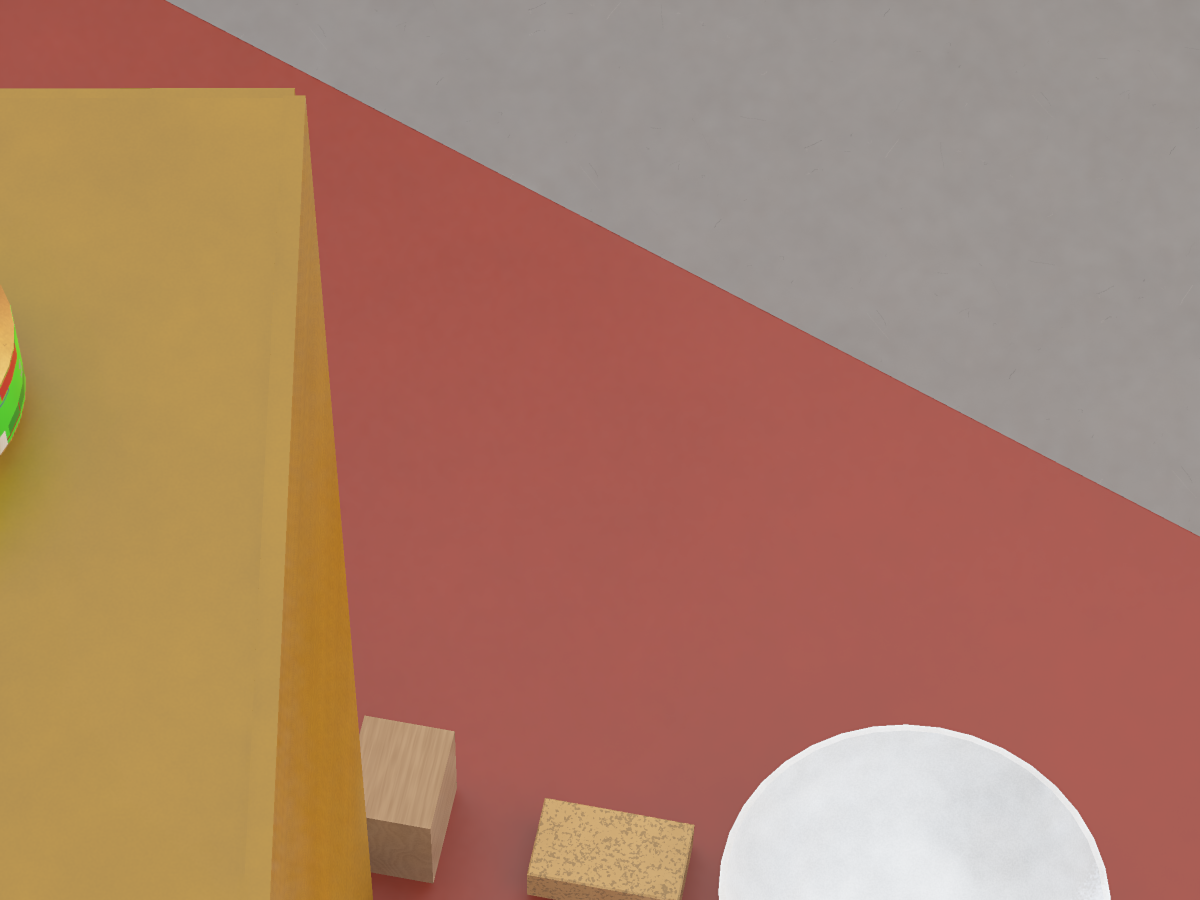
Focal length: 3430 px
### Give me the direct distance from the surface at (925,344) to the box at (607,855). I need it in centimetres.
about 109 cm

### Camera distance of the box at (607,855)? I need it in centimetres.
about 153 cm

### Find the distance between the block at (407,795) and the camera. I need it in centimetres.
about 151 cm

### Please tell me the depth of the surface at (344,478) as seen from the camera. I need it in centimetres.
about 167 cm

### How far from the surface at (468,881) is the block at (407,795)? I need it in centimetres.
about 6 cm

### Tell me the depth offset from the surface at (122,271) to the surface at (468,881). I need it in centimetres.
about 51 cm

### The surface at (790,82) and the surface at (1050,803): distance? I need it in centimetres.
about 127 cm

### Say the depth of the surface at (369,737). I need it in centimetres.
about 153 cm

